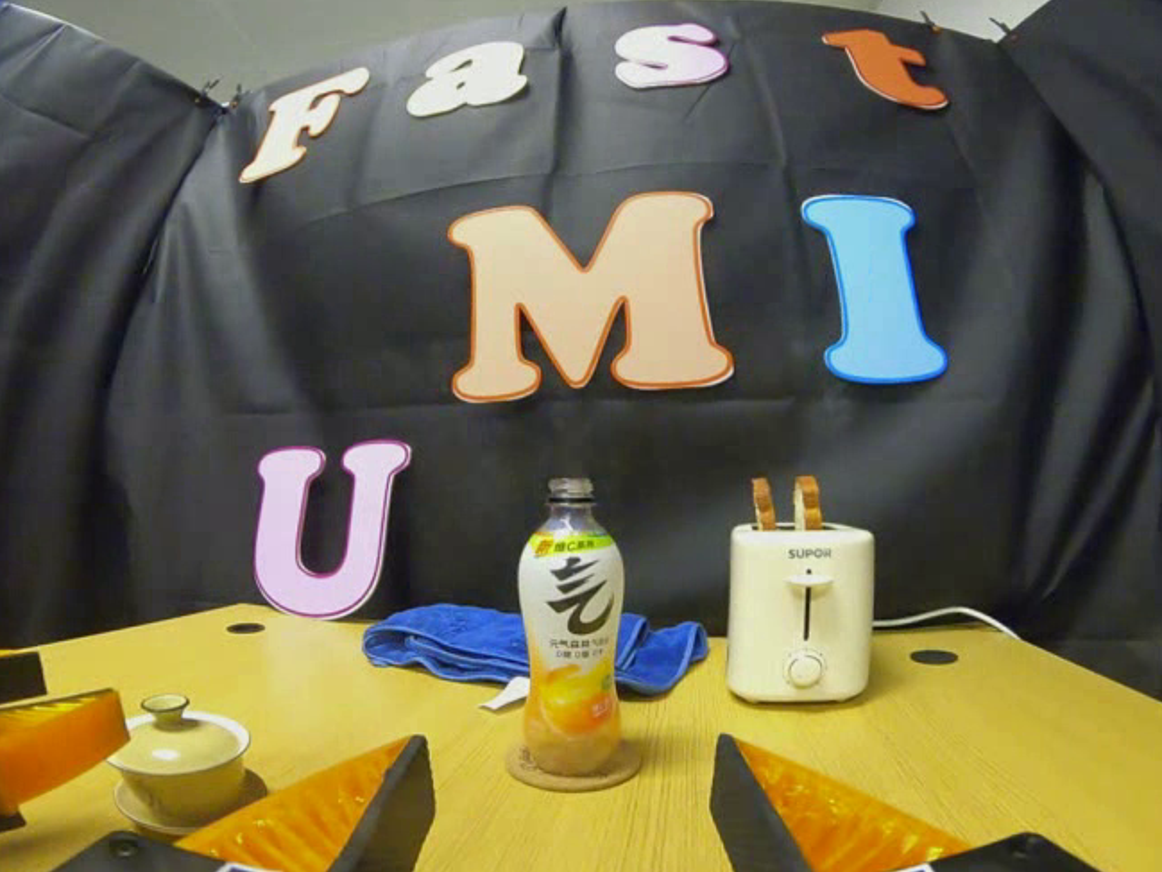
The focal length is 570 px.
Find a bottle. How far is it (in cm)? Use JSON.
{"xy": [570, 563], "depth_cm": 33.3}
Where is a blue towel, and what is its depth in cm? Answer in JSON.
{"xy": [450, 638], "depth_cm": 61.2}
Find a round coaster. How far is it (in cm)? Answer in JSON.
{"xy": [521, 769], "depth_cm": 35.0}
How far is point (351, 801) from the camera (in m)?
0.104
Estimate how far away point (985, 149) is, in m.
0.579
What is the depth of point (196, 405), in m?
0.889
